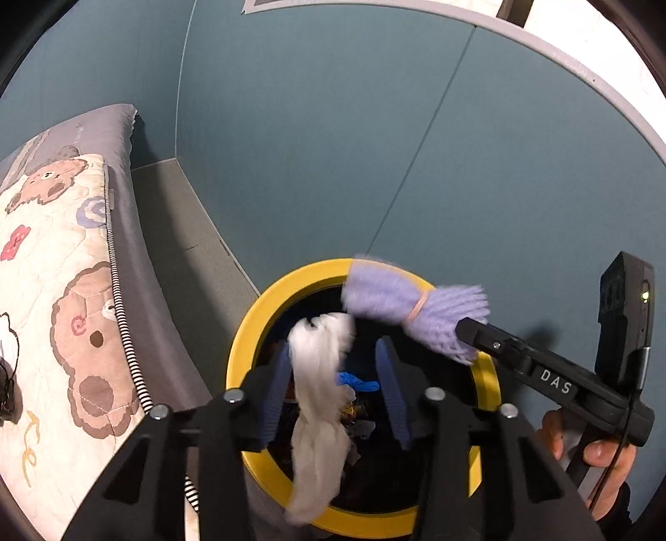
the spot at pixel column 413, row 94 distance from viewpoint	25.2 cm
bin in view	yep
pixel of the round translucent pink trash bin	no round translucent pink trash bin visible
